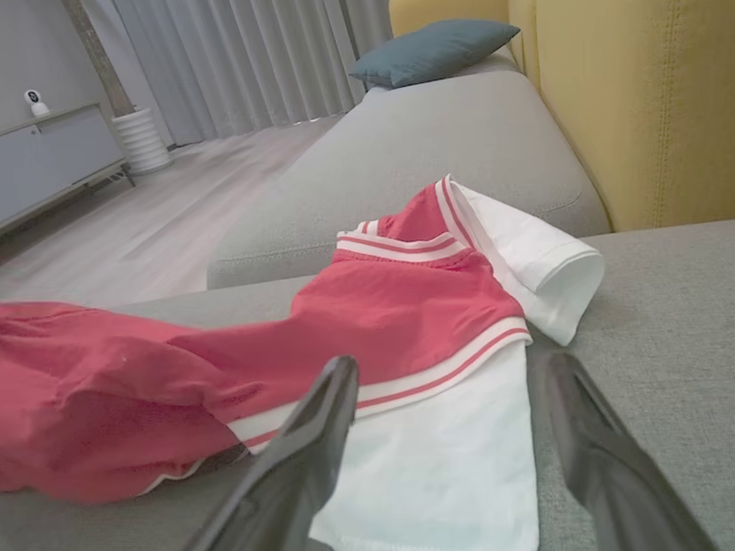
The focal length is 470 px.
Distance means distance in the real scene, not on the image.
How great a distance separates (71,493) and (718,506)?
286mm

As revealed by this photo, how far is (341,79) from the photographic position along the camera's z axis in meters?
3.698

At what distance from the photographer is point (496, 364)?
0.225 meters

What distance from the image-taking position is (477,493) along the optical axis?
0.603 feet

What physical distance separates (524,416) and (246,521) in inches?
6.38

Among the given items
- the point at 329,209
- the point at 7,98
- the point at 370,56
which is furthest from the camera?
the point at 7,98

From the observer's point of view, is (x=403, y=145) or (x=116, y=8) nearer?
(x=403, y=145)

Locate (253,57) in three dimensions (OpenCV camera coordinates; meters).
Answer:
(-0.814, -1.590, 3.789)

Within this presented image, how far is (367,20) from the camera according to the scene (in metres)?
3.519

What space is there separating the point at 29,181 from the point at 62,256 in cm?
58.6

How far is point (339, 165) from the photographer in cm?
82.7

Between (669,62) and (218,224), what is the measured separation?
184.7cm

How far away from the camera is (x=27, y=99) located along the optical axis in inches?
115.59

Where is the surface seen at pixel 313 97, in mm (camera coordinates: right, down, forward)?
(-391, -1340, 3817)

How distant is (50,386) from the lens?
0.258 meters

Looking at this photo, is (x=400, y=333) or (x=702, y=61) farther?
(x=702, y=61)

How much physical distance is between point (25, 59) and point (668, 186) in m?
3.571

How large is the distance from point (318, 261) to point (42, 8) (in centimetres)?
349.9

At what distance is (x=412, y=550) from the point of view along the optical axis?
0.169 metres

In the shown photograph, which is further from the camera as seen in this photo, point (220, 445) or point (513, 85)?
point (513, 85)

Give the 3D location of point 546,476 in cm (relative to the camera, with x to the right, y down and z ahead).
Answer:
(7.7, 8.7, 18.4)

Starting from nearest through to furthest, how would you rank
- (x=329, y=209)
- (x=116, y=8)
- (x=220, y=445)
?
1. (x=220, y=445)
2. (x=329, y=209)
3. (x=116, y=8)

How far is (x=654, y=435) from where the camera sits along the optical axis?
18.5 centimetres
